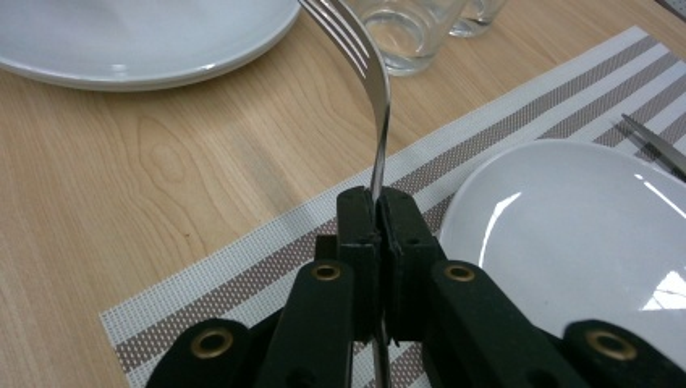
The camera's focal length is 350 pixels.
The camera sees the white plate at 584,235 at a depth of 0.192m.
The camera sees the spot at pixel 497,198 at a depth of 0.187m.
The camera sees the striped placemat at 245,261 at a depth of 0.157m.
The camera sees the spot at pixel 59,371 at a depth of 0.127m.
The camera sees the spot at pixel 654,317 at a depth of 0.177m.
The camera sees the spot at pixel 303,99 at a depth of 0.207m.
